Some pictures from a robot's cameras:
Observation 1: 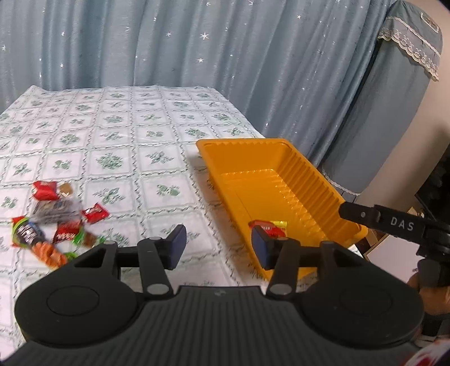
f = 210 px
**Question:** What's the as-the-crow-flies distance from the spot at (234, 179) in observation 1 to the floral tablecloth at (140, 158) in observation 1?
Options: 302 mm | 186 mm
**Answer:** 186 mm

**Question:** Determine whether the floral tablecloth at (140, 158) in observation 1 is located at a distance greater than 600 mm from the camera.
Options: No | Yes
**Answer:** No

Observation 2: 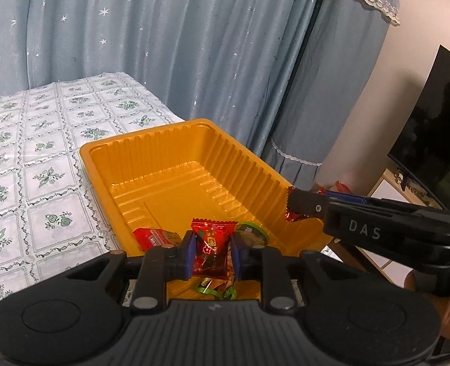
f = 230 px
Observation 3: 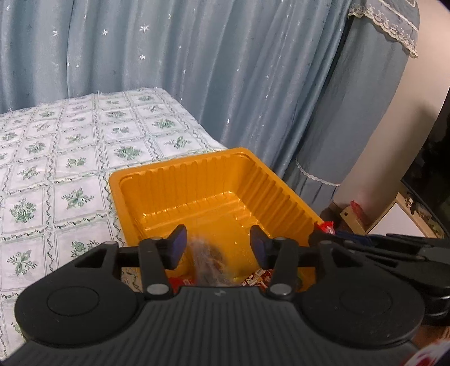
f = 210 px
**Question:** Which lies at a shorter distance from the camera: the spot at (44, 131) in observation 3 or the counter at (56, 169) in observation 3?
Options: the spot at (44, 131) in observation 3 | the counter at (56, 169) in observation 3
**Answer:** the counter at (56, 169) in observation 3

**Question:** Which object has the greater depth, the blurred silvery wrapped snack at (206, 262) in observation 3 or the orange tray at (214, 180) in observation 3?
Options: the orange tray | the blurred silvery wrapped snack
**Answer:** the orange tray

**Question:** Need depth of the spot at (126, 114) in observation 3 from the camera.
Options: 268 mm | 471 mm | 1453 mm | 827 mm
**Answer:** 471 mm

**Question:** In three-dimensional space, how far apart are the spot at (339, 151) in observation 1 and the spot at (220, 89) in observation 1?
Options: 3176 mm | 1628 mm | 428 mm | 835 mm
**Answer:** 835 mm

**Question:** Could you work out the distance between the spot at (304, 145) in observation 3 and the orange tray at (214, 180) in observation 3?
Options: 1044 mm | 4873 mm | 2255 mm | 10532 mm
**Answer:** 1044 mm

